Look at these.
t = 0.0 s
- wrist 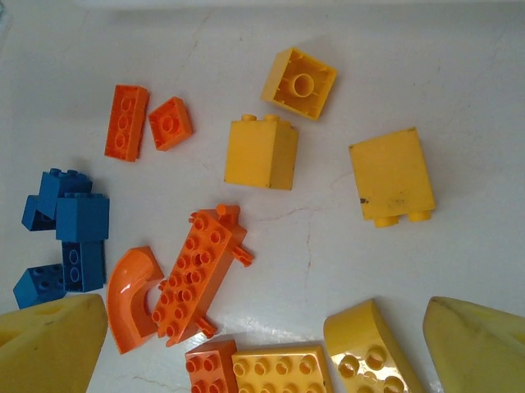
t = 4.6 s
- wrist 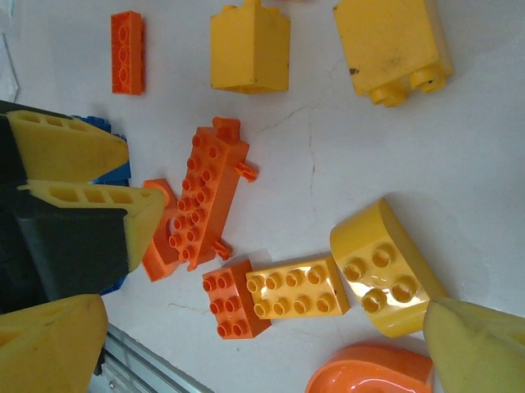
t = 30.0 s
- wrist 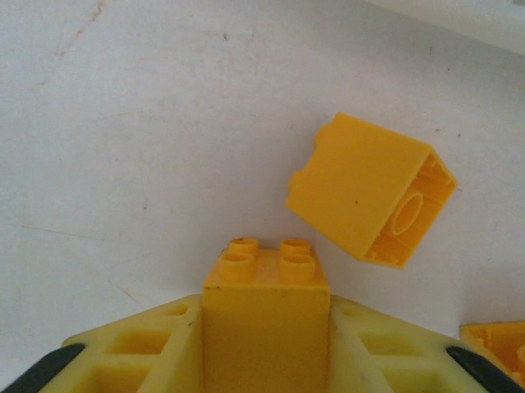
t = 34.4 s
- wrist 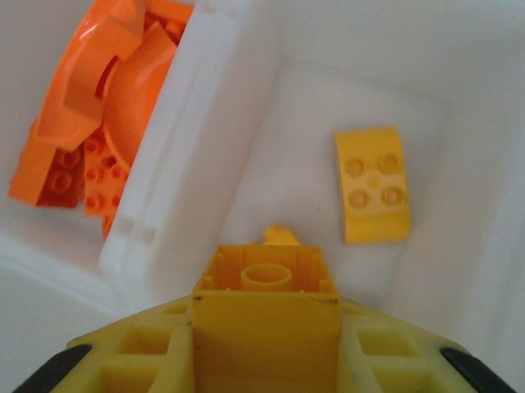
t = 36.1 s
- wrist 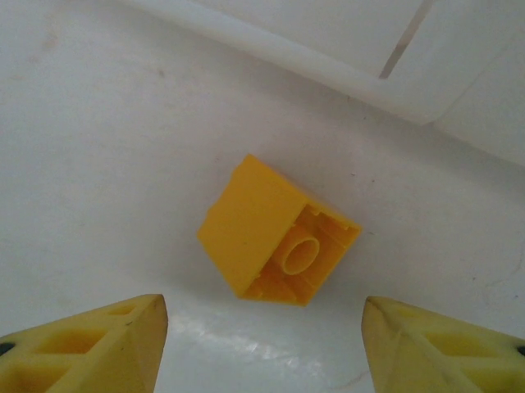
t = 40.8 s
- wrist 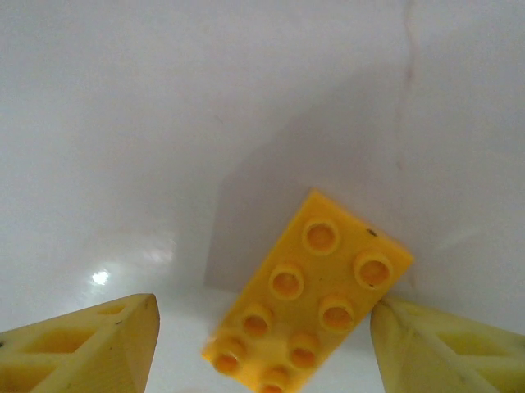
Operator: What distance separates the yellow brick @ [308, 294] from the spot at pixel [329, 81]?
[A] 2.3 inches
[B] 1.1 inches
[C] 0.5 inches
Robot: [A] 2.3 inches
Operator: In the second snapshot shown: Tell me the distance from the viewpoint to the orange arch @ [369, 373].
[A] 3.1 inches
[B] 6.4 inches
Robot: [B] 6.4 inches
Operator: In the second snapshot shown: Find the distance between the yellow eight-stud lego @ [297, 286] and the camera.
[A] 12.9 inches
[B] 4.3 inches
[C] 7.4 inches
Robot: [C] 7.4 inches
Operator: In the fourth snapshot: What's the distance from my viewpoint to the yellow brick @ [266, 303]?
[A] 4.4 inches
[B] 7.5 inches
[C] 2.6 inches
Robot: [C] 2.6 inches
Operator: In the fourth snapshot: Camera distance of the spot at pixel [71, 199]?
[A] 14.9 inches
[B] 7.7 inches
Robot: [B] 7.7 inches
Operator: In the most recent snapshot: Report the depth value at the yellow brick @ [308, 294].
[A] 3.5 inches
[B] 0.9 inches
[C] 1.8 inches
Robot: [A] 3.5 inches
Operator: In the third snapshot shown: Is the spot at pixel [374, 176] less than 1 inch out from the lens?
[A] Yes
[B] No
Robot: [B] No
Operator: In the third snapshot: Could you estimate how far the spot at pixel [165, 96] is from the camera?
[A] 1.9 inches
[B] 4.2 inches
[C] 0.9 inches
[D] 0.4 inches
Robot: [B] 4.2 inches
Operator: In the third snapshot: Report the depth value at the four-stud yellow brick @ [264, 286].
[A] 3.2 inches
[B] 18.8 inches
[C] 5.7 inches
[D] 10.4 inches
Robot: [A] 3.2 inches
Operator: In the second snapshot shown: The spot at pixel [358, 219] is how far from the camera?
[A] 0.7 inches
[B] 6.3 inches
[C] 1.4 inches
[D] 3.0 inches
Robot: [B] 6.3 inches
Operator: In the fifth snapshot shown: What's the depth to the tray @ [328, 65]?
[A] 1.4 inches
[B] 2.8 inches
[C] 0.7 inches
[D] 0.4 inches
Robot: [B] 2.8 inches
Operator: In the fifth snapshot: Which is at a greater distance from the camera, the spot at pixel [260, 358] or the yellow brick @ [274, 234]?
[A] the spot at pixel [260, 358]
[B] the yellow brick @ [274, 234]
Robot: [A] the spot at pixel [260, 358]
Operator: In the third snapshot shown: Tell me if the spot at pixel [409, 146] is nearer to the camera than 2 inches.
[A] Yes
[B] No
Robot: [B] No
